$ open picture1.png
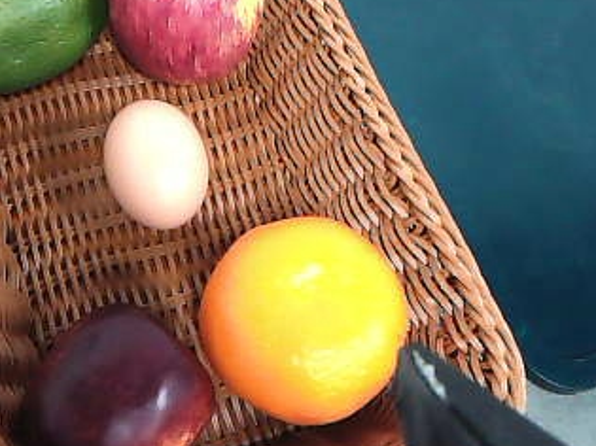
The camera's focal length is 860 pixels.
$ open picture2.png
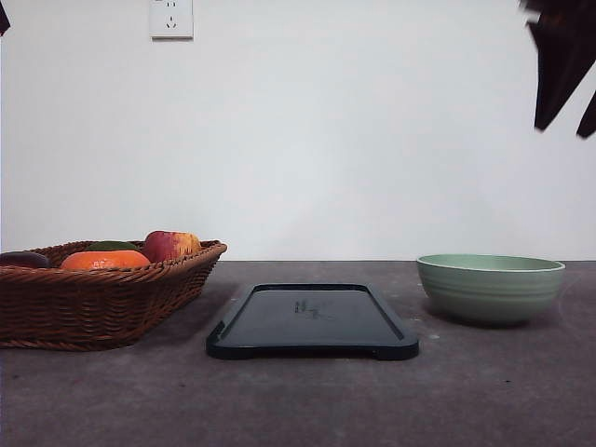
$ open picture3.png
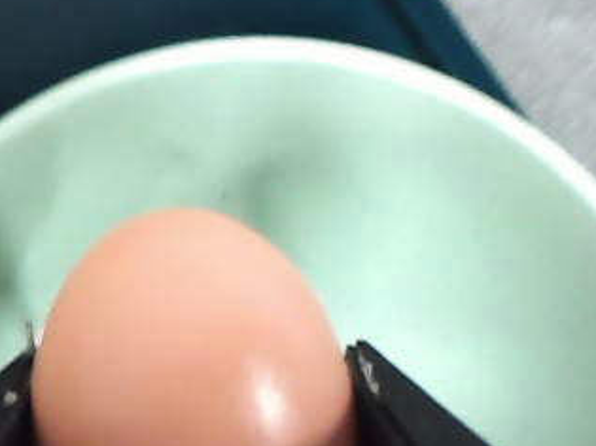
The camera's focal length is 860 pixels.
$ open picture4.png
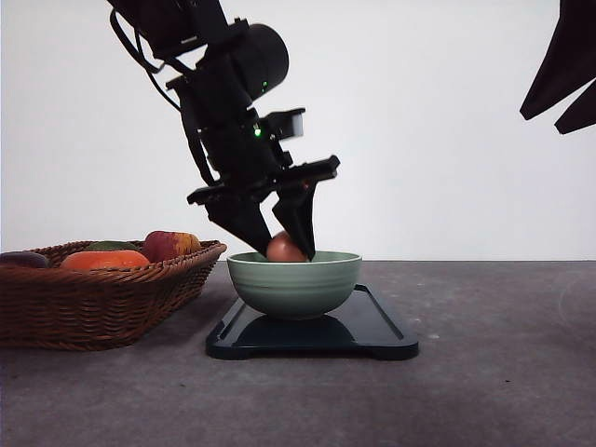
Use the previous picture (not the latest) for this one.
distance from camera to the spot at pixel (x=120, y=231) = 0.112 metres.
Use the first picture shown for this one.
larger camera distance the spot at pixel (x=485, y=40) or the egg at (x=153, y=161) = The spot at pixel (x=485, y=40).
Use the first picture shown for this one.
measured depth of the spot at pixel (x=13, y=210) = 0.371 metres.
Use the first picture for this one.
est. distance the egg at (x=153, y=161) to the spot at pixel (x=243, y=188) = 0.059 metres.
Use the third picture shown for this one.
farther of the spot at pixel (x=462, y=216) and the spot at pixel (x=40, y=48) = The spot at pixel (x=40, y=48).
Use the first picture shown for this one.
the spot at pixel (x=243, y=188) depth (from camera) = 0.394 metres.
